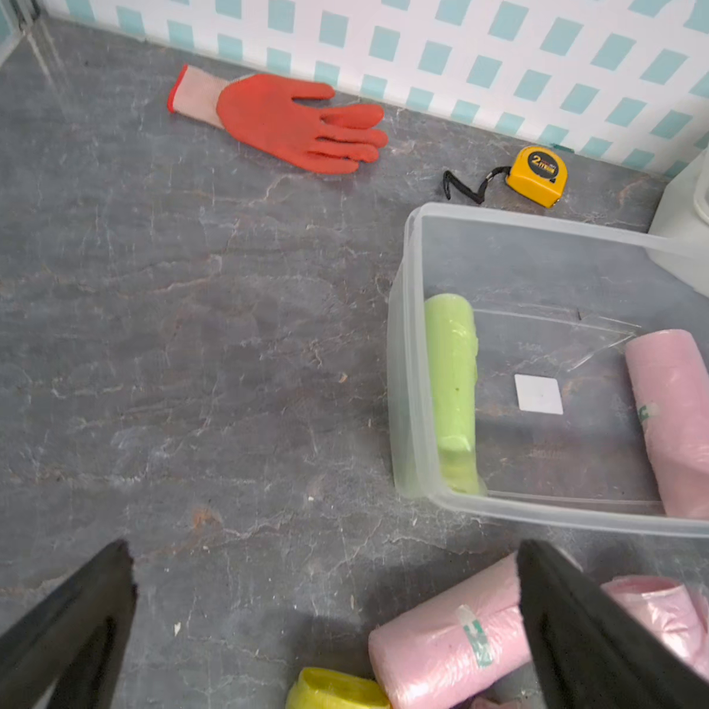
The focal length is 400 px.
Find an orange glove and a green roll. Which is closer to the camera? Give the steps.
Orange glove: pixel (321, 139), depth ≈ 41.6 cm
Green roll: pixel (451, 328), depth ≈ 29.7 cm
Comparison: 29.7 < 41.6
Closer: green roll
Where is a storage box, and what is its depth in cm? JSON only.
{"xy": [565, 286], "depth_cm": 36.2}
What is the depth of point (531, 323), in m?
0.376
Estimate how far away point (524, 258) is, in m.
0.326
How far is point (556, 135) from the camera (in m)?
0.517
